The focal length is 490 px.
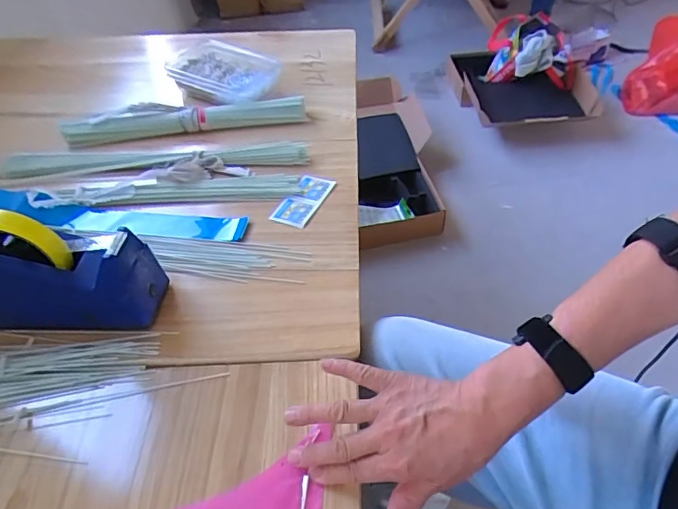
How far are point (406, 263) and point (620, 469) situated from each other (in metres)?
0.873

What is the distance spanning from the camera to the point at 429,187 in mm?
1323

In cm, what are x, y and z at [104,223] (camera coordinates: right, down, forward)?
(-29.3, -3.6, 65.5)

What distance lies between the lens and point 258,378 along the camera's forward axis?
0.490 metres

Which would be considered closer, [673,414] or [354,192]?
[673,414]

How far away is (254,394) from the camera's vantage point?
1.568 feet

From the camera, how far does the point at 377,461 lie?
373mm

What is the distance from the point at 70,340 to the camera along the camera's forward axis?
1.738 feet

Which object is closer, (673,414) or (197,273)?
(673,414)

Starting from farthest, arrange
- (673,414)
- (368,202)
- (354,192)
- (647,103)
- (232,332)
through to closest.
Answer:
1. (647,103)
2. (368,202)
3. (354,192)
4. (232,332)
5. (673,414)

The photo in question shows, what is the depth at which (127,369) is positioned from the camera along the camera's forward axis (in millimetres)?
501

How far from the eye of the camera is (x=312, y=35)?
37.49 inches

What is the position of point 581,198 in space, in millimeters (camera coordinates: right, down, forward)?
(733, -167, 1431)

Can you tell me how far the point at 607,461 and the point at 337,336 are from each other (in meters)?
0.273

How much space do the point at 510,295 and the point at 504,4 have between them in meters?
1.699

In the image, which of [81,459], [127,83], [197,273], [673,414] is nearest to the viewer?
[673,414]

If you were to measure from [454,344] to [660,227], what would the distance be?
0.227m

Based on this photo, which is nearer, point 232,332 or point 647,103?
point 232,332

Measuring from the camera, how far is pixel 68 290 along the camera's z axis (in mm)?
497

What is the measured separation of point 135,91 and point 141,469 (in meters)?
0.702

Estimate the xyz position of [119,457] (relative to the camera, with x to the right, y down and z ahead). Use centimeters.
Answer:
(-19.4, 18.2, 44.6)

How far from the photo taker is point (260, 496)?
0.404m

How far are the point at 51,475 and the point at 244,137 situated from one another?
50.2 cm
